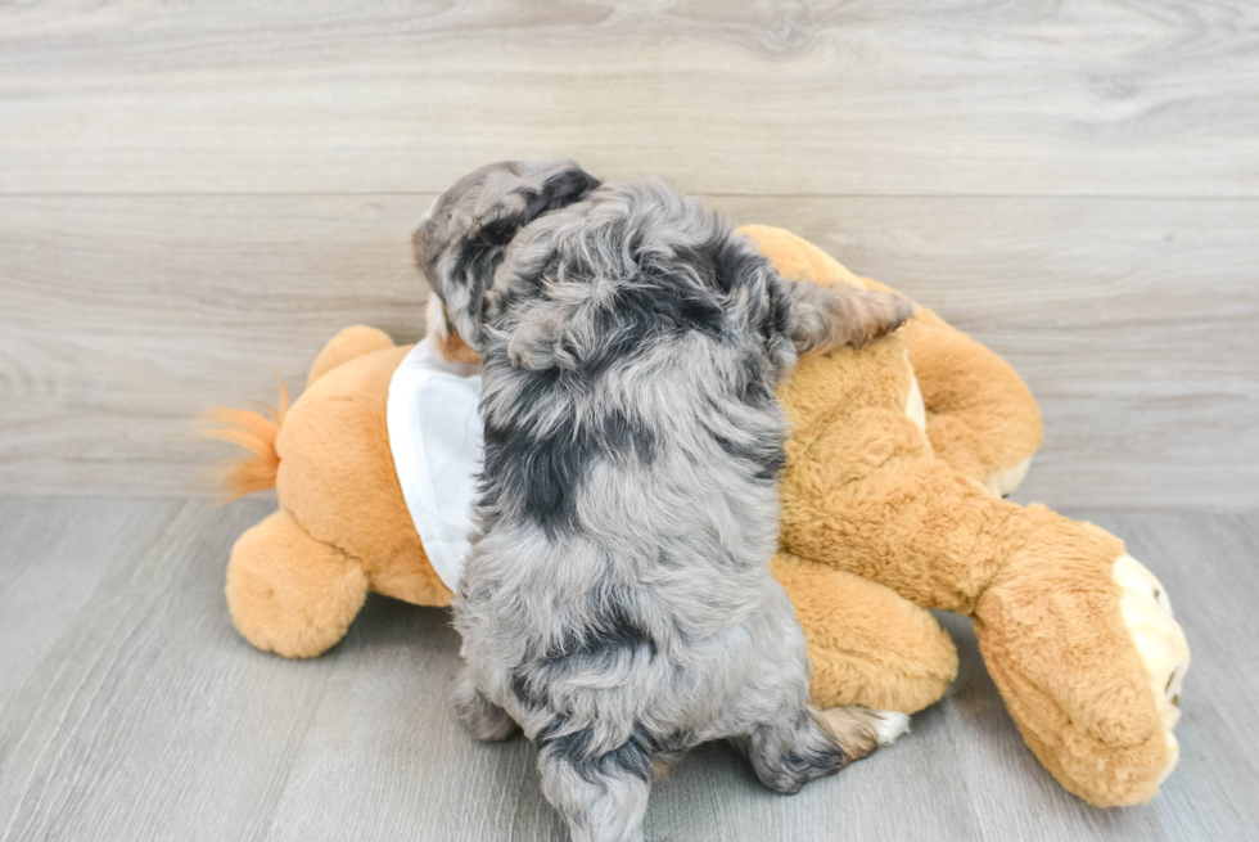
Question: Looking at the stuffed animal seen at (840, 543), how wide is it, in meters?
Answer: About 0.195 meters.

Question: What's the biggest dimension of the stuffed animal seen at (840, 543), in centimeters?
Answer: About 43.0 centimeters.

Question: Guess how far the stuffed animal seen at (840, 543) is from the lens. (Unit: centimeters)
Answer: About 58.0 centimeters.

